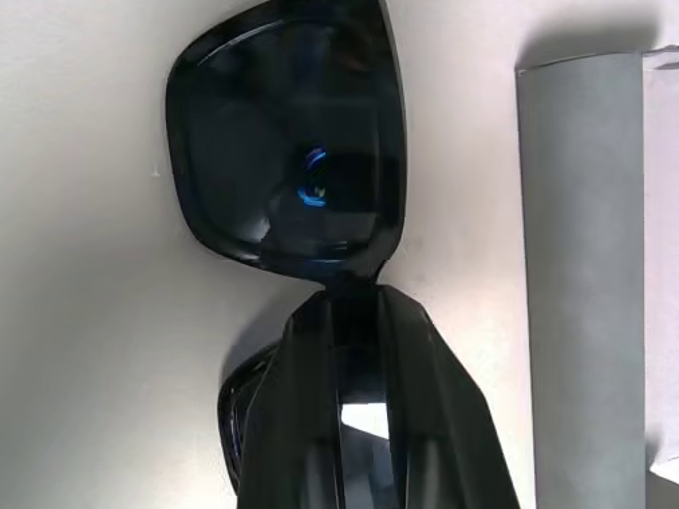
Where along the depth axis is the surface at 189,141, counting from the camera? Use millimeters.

127

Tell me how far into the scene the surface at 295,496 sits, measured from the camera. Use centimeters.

7.6

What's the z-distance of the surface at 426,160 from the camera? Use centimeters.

16.4

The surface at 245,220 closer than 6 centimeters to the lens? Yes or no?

no

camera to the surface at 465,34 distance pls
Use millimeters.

165

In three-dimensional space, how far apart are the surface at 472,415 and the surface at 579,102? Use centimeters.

10.8

